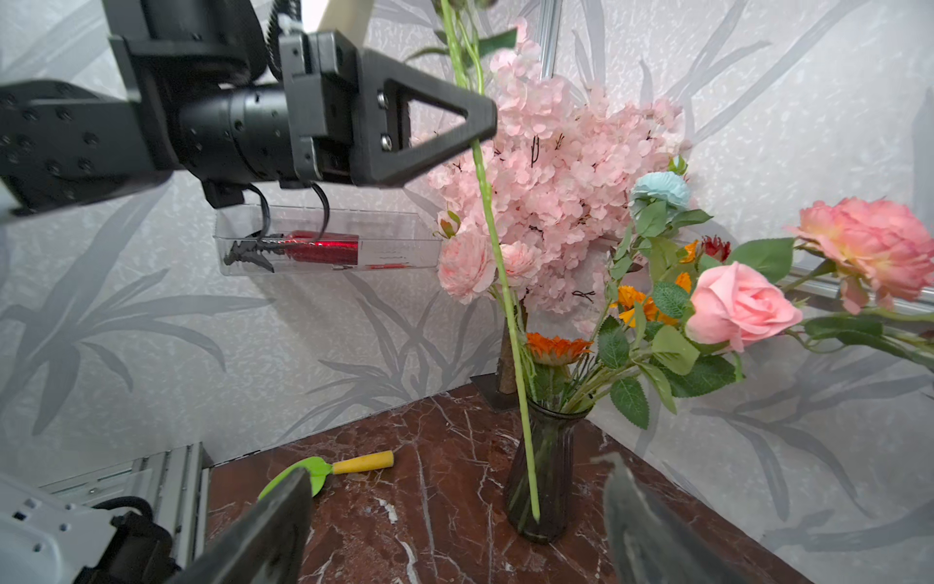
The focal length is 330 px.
Straight-line range from the fingertips to the large pink bloom located at [744, 311]: 220 millimeters.
With the gripper as reference, the vase located at [552, 427] sits to the right.
The fingertips would draw level with the vase located at [552, 427] after a forward move of 254 millimeters.
